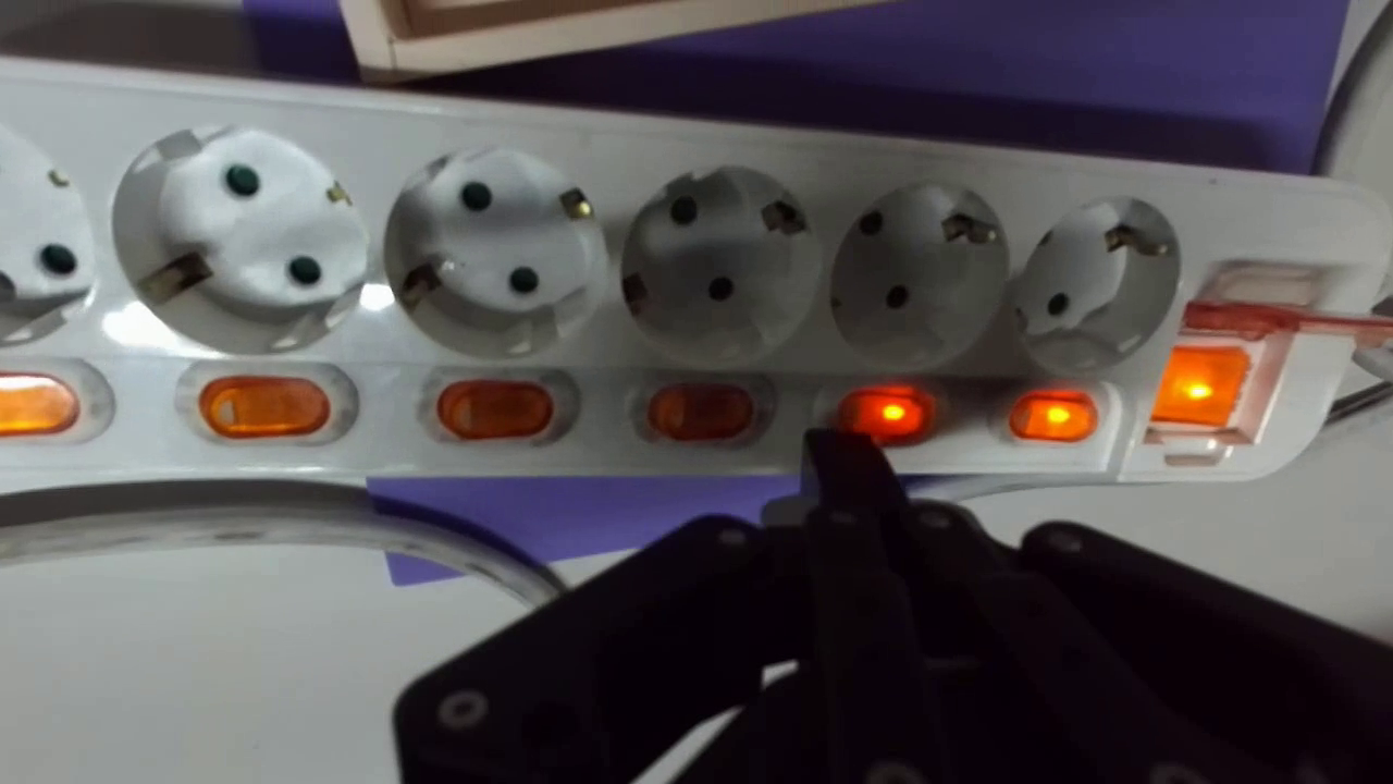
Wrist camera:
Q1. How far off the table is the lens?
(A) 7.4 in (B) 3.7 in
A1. A

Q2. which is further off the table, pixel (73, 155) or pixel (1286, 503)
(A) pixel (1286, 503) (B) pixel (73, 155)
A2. B

